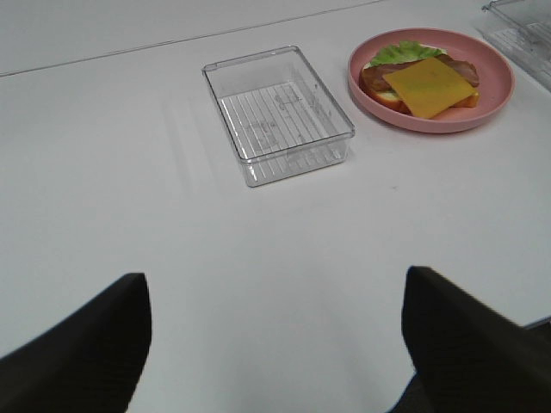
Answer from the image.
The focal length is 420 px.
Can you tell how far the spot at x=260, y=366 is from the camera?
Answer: About 347 mm.
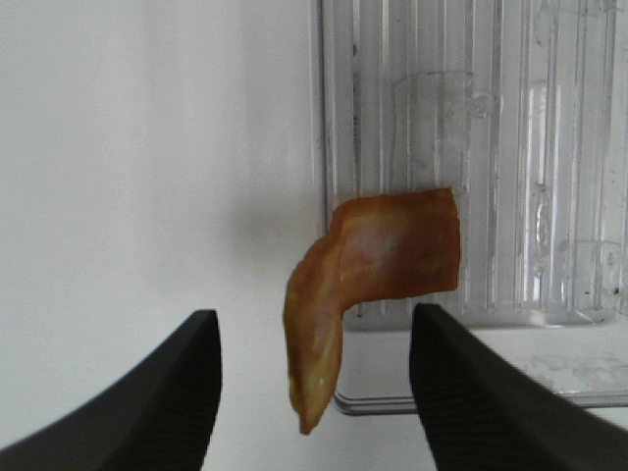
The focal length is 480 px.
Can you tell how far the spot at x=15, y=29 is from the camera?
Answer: About 183 mm.
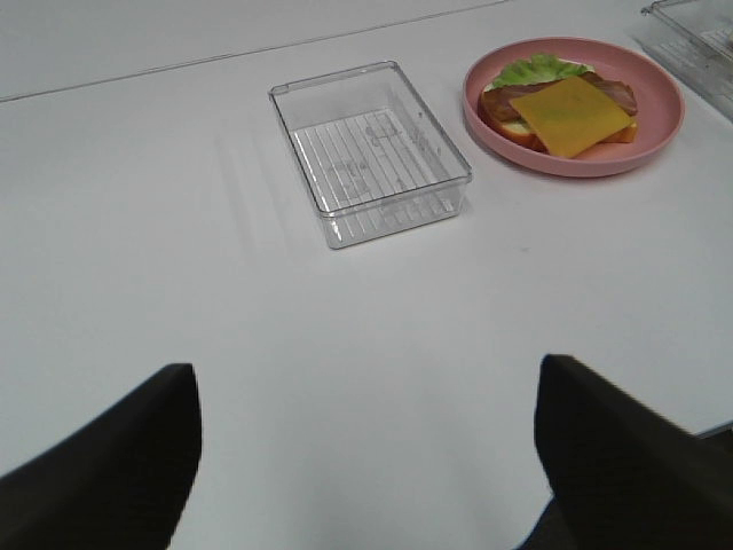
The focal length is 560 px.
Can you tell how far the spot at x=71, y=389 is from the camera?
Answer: About 398 mm.
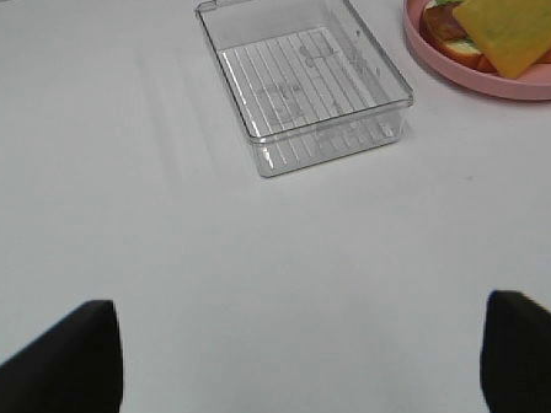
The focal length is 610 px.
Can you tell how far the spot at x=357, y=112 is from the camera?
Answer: About 451 mm.
